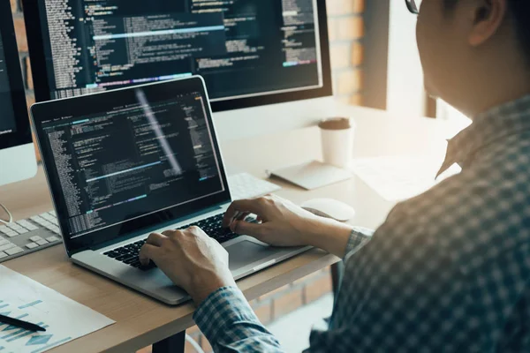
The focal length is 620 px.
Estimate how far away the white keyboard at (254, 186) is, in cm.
129.0
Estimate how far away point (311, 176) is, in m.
1.360
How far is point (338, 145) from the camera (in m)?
1.399
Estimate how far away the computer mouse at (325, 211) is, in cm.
113.8
